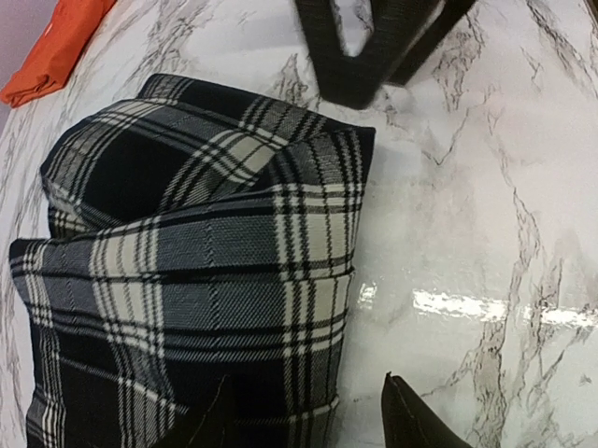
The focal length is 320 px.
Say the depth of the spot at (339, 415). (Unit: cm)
13 centimetres
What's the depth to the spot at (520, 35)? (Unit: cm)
14 centimetres
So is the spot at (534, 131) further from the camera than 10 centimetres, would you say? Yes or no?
yes
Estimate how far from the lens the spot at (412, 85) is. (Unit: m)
0.15 metres
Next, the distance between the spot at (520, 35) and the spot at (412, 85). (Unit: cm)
9 centimetres
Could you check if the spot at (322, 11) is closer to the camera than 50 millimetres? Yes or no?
no
